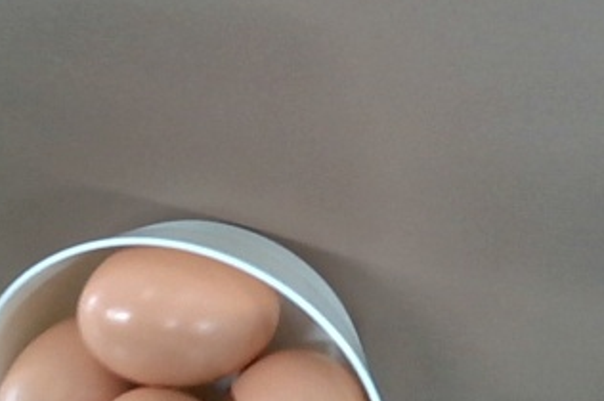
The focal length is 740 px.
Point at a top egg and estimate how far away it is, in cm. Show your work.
Location: (178, 316)
Edge pixels: (83, 290), (264, 351)
Apparent span = √((264 − 83)² + (351 − 290)²) = 191 px
Real span ≈ 5.2 cm
Distance = focal length × real span / apparent span = 740 × 5.2 / 191 = 20.1 cm
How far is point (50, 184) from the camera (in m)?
0.234
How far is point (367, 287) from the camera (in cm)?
21.5
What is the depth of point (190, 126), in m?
0.214
